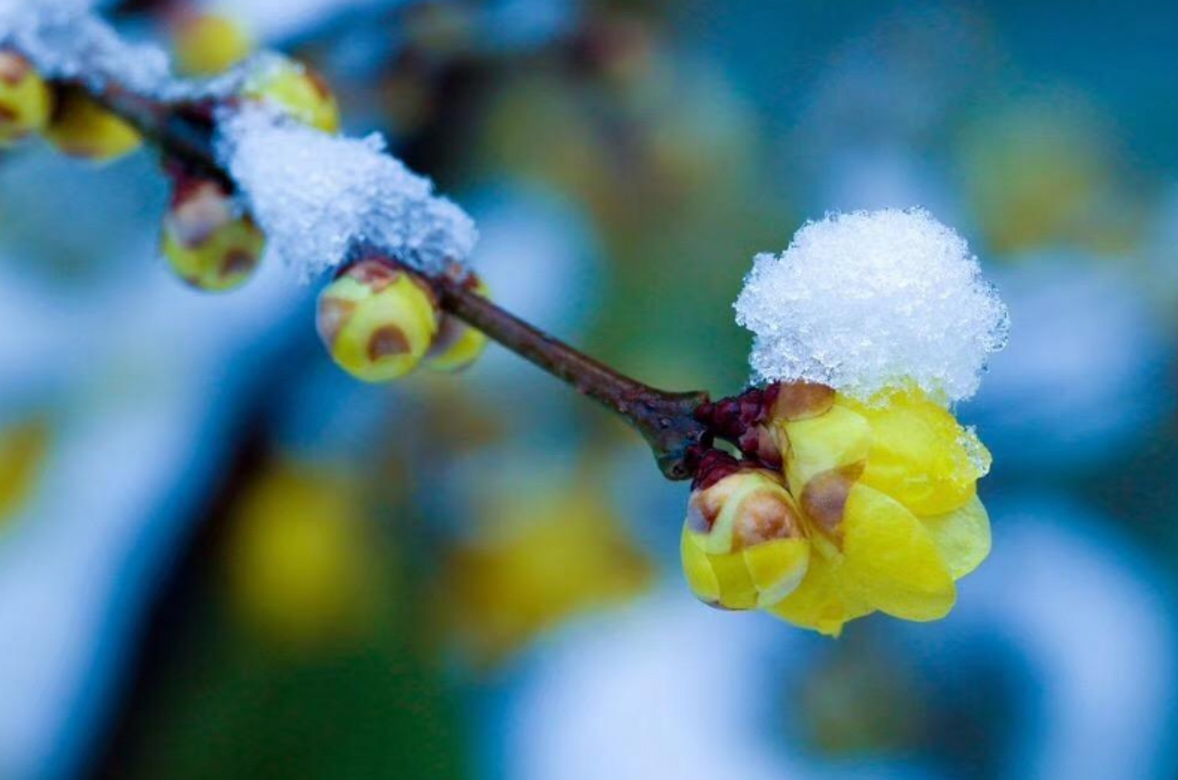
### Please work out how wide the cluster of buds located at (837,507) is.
It measures about 18 mm.

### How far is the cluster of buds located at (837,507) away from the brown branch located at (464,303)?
Somewhere around 32 mm.

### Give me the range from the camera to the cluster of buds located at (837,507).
That's 113 mm.

